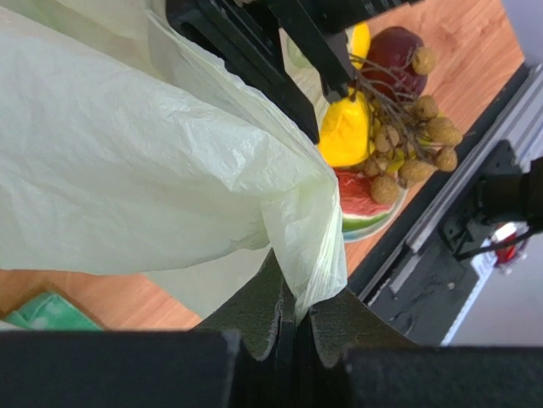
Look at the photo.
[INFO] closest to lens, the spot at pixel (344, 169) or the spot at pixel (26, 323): spot at pixel (26, 323)
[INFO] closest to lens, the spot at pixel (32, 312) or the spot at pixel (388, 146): spot at pixel (32, 312)
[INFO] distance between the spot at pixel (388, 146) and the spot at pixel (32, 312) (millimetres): 291
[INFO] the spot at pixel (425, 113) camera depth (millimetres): 401
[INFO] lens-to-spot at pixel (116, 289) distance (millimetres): 349
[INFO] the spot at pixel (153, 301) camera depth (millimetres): 364
